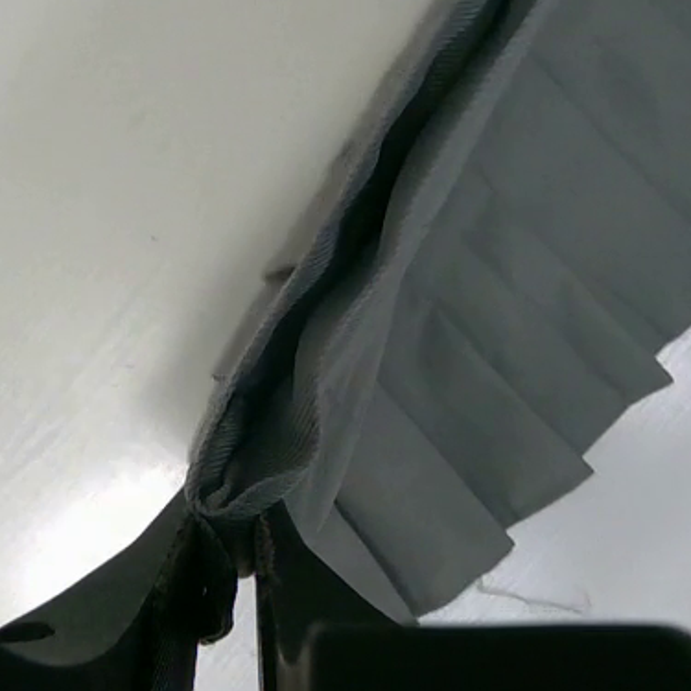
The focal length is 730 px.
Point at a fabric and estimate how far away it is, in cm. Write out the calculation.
Position in the image: (583, 144)
Edge pixels: (360, 156), (676, 336)
Apparent size = √((676 − 360)² + (336 − 156)²) = 364 px
True size ≈ 18.6 cm
Depth = focal length × true size / apparent size = 730 × 18.6 / 364 = 37.3 cm
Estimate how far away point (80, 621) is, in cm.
7.8
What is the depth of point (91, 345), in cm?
37.0
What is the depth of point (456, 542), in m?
0.367
